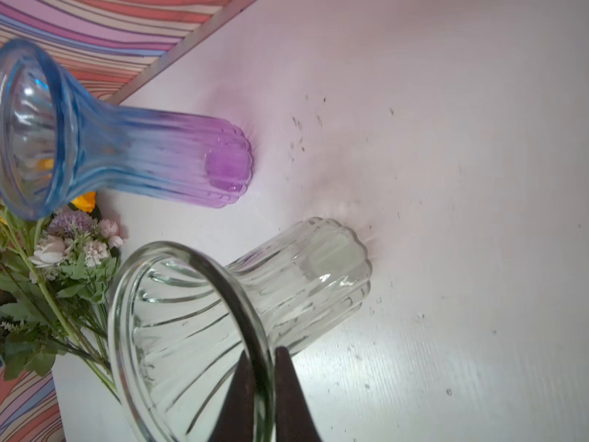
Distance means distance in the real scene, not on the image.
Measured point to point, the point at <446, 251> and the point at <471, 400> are five inches apart.
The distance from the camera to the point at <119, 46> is fourteen inches.
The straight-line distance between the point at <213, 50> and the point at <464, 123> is twelve inches.
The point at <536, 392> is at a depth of ten inches.
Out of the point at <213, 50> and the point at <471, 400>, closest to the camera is the point at <471, 400>.
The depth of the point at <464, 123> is ten inches.
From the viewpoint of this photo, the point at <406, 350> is eleven inches away.
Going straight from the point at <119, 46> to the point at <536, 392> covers twenty-five inches.
